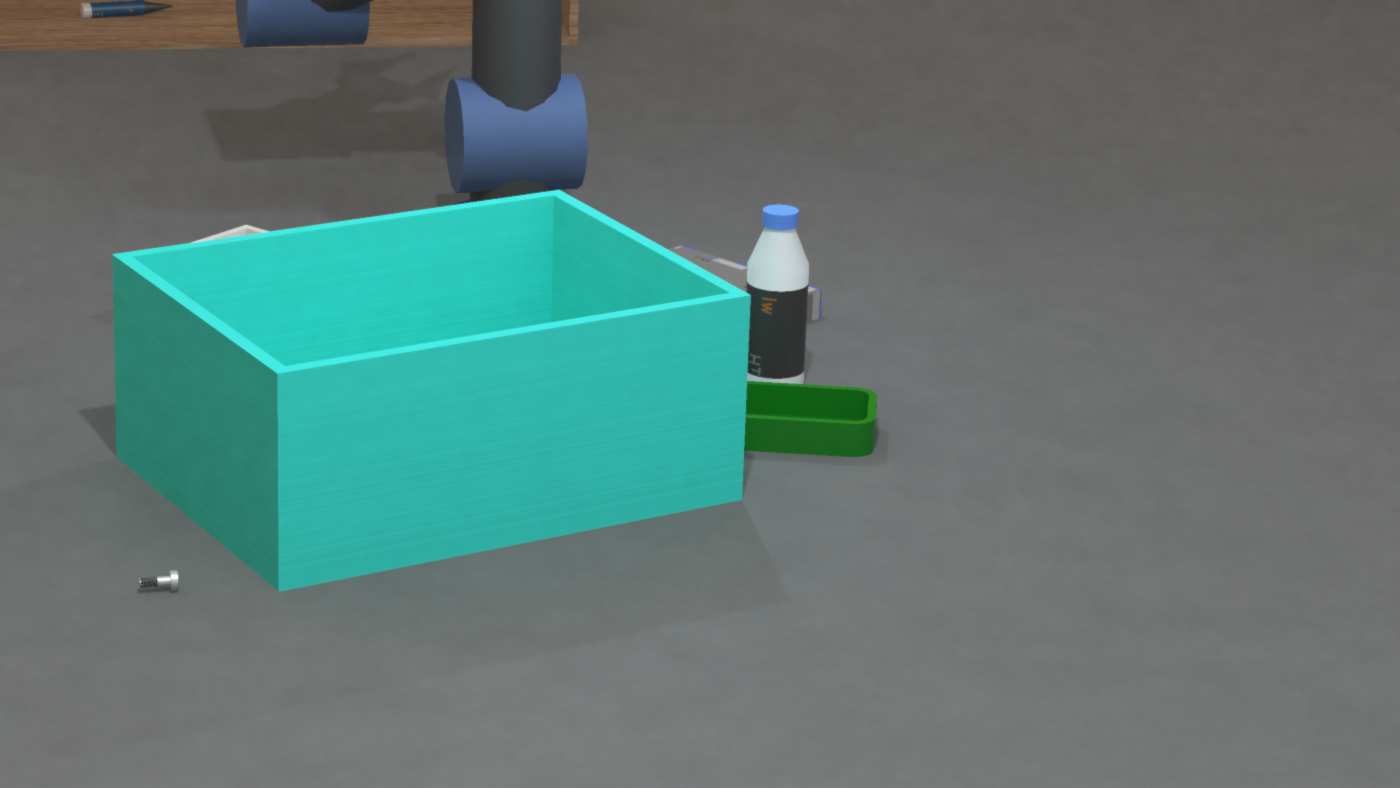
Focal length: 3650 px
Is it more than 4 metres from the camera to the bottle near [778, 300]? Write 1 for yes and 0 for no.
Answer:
0
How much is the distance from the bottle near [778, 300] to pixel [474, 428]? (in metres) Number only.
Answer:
0.43
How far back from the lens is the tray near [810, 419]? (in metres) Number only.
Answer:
2.96
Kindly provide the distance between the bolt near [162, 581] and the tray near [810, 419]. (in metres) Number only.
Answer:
0.58
